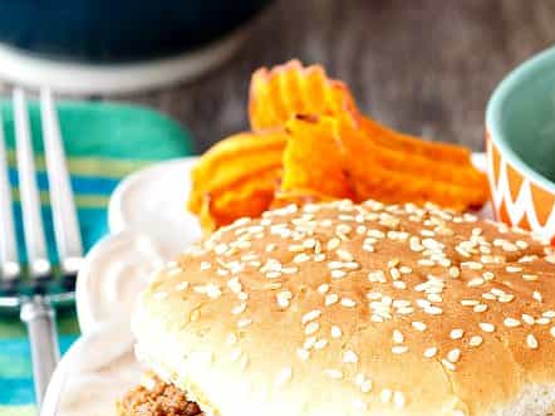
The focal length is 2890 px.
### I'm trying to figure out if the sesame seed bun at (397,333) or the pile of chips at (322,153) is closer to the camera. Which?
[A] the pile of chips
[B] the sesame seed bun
[B]

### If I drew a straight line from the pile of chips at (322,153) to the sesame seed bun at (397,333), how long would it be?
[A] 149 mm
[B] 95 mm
[B]

